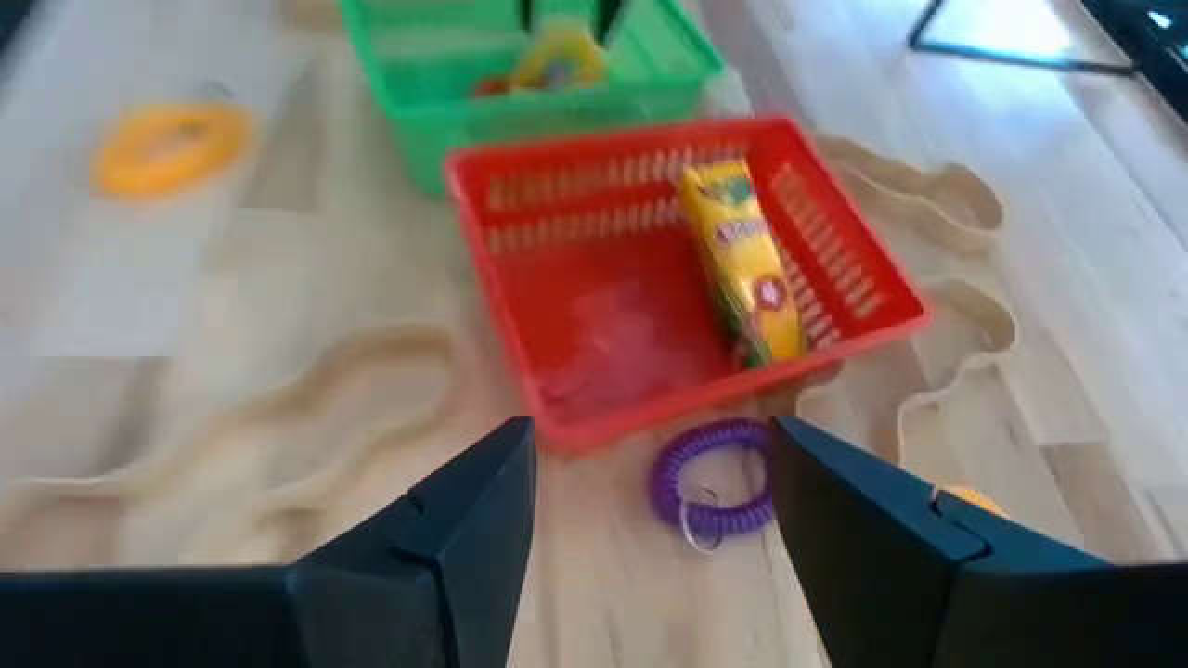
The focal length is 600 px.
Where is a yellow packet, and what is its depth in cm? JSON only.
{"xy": [736, 242], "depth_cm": 24.2}
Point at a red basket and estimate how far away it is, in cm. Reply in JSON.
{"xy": [580, 238], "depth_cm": 26.5}
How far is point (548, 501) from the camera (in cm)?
21.1
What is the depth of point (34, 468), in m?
0.18
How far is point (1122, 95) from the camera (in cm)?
45.1
